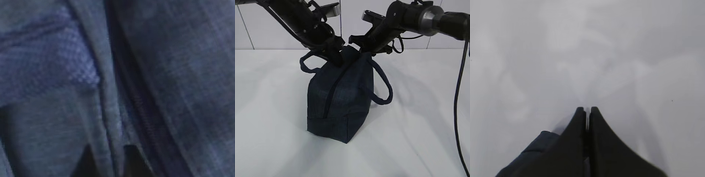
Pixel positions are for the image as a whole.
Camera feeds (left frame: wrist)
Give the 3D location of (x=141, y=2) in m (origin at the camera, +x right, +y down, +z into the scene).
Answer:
(0.008, -0.028, 0.128)

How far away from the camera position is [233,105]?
140 millimetres

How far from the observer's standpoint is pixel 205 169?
14.3 centimetres

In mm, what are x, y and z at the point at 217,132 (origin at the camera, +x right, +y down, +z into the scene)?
(36, 16, 141)

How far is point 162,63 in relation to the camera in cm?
13.3

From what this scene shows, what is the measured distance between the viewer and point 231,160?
0.471ft

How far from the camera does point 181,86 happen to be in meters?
0.136

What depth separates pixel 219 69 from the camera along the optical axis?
136 mm

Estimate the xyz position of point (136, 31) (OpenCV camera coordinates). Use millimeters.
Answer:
(6, -19, 130)

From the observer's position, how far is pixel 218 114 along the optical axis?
0.140m

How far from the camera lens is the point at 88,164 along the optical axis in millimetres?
103

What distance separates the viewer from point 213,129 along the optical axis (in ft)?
0.460
